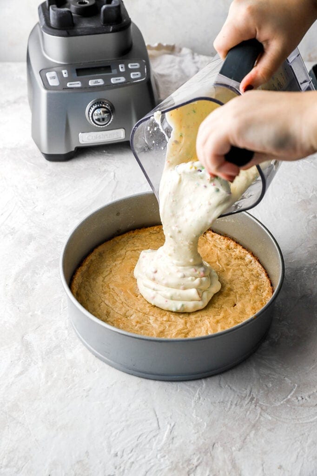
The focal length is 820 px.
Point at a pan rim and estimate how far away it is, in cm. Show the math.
Location: (162, 338)
Opposite edges: (61, 275), (278, 293)
Apparent size = √((278 - 61)² + (293 - 275)²) = 218 px
True size ≈ 21.3 cm
Depth = focal length · true size / apparent size = 820 · 21.3 / 218 = 80.1 cm
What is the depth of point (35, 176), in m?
1.15
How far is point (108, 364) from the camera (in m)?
0.86
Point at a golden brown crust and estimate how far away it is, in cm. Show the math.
Location: (146, 319)
Opposite edges: (71, 284), (272, 290)
Apparent size = √((272 - 71)² + (290 - 284)²) = 201 px
True size ≈ 22.9 cm
Depth = focal length · true size / apparent size = 820 · 22.9 / 201 = 93.4 cm
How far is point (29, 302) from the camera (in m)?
0.94
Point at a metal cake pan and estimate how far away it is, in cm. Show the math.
Location: (164, 349)
Opposite edges: (60, 265), (267, 330)
Apparent size = √((267 - 60)² + (330 - 265)²) = 217 px
True size ≈ 22.3 cm
Depth = focal length · true size / apparent size = 820 · 22.3 / 217 = 84.3 cm
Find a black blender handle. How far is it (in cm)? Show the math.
Location: (237, 73)
Opposite edges: (237, 164), (242, 42)
Apparent size = √((242 - 237)² + (164 - 42)²) = 122 px
True size ≈ 12.3 cm
Depth = focal length · true size / apparent size = 820 · 12.3 / 122 = 82.7 cm
